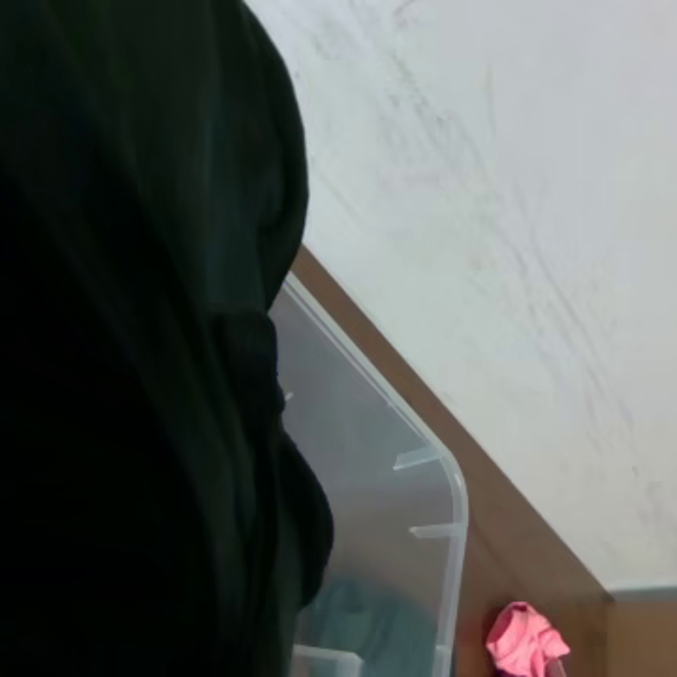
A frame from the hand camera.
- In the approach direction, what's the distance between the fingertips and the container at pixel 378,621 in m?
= 0.114
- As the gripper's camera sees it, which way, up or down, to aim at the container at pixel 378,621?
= down
